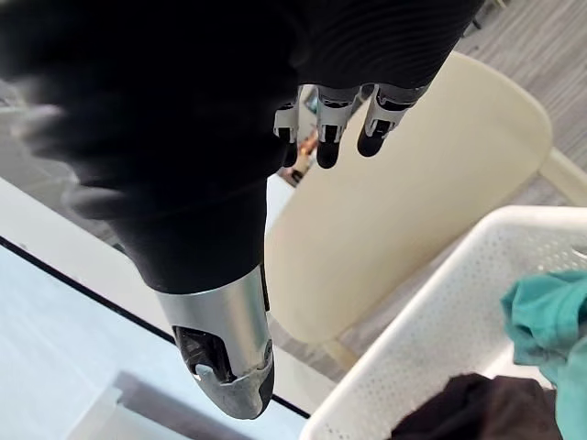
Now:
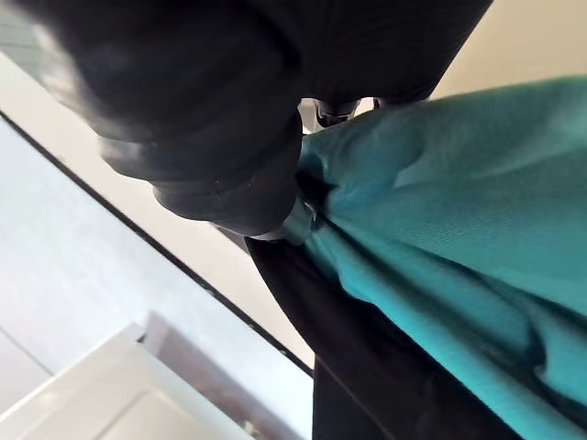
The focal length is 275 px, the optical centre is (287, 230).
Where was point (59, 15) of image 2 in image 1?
on the gripper
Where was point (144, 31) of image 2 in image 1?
on the gripper
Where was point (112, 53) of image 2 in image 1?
on the gripper
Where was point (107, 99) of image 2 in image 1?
on the gripper
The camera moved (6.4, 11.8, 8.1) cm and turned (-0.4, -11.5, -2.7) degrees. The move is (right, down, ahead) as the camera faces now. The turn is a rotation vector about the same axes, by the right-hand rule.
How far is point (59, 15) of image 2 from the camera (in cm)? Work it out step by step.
Same point in image 1: it moves with the camera, so can't triangulate
Depth ≈ 2.9 cm
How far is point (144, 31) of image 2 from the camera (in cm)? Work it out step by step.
Same point in image 1: it moves with the camera, so can't triangulate
Depth ≈ 3.3 cm
